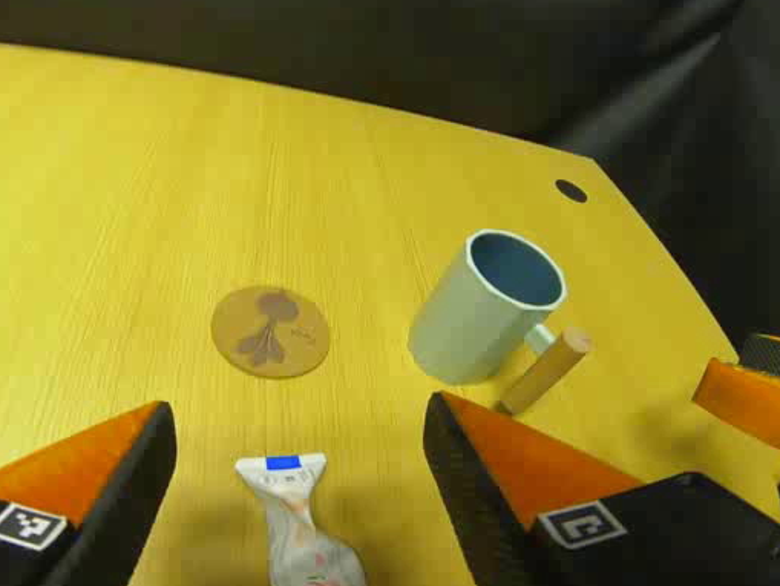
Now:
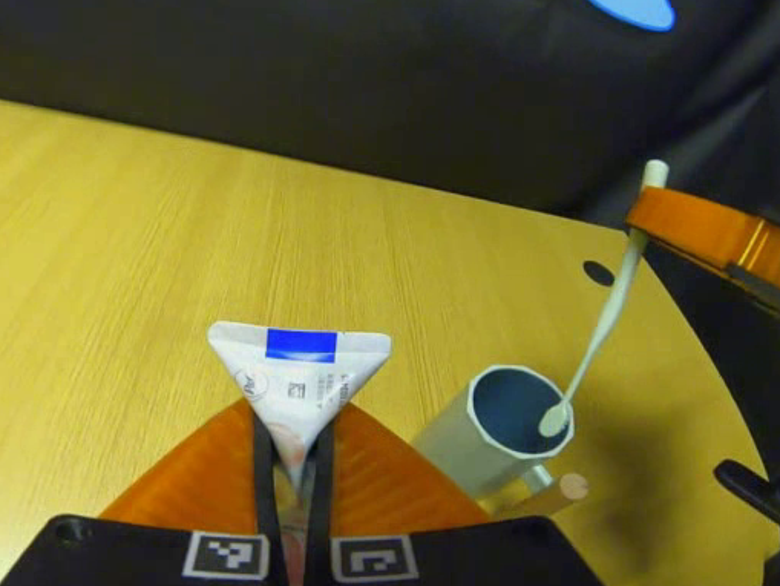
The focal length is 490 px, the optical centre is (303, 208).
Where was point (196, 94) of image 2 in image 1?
[186, 29]
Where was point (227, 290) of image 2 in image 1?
[223, 204]
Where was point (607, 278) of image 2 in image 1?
[579, 195]
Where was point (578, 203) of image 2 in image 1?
[549, 130]
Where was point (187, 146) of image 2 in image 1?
[177, 79]
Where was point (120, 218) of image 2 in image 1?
[120, 138]
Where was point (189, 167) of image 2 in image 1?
[180, 96]
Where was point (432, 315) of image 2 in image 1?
[419, 219]
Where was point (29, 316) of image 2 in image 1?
[41, 223]
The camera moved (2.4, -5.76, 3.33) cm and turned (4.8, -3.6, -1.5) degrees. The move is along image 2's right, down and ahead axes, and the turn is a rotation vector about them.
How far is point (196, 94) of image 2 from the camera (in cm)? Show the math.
In image 1: (186, 29)
Lens distortion: too large to triangulate
Depth ≈ 59.0 cm
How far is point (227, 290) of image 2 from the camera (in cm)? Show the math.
In image 1: (223, 204)
Lens distortion: too large to triangulate
Depth ≈ 41.4 cm
